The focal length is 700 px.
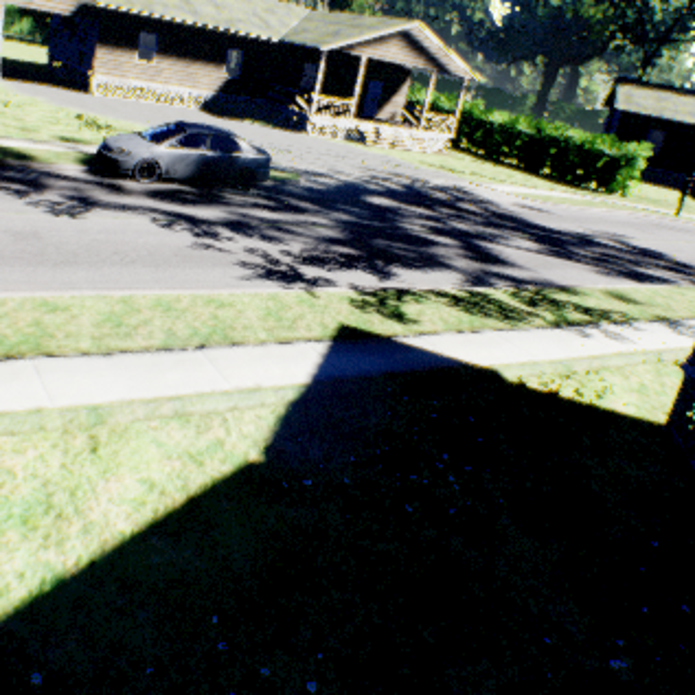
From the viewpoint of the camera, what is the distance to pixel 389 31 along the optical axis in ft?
115

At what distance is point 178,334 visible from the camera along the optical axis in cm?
990

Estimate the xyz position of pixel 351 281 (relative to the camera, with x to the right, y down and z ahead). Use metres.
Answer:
(0.05, -1.39, 14.37)

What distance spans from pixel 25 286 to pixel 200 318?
9.22 feet

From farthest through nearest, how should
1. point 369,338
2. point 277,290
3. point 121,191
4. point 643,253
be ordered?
point 643,253 → point 121,191 → point 277,290 → point 369,338

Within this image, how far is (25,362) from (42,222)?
6.26 meters

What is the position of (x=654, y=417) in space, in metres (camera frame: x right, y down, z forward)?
(4.62, 1.00, 11.43)

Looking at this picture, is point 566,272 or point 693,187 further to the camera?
point 693,187

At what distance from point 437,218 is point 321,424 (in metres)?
14.8

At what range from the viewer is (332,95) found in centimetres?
4123

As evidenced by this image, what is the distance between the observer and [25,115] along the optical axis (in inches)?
953

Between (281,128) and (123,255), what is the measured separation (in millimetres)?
26037

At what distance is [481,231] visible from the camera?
2191 centimetres

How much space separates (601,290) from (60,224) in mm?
12744

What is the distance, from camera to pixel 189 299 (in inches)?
441

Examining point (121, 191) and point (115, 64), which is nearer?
point (121, 191)

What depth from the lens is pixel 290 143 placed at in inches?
1248

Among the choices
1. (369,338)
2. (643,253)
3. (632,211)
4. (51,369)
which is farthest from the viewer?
(632,211)

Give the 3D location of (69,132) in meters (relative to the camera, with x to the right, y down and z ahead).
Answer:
(-9.67, -7.45, 22.81)

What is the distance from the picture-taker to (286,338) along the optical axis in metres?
10.6

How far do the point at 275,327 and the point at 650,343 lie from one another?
7.99 meters

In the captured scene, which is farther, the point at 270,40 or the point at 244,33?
the point at 270,40

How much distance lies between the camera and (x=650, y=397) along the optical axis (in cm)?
1217
